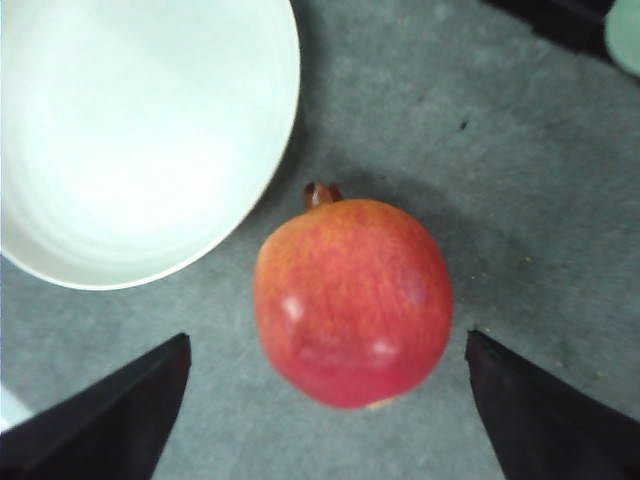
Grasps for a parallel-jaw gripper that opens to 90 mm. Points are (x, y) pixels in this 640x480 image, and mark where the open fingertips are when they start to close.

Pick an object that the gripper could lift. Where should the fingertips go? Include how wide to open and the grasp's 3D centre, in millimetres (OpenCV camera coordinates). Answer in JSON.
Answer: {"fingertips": [[311, 193], [404, 412]], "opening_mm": 90, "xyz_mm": [11, 23, 173]}

